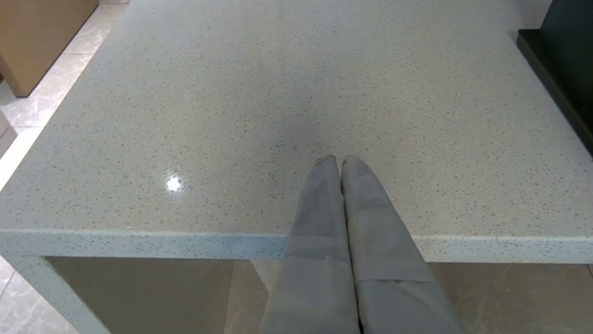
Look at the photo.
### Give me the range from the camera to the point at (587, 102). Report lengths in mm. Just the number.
427

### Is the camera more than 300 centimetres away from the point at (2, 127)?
no

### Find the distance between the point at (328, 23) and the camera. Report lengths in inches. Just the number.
24.0

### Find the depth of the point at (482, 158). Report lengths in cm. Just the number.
41.0

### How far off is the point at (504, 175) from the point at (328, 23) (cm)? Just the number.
33.8

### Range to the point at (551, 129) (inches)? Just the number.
17.3

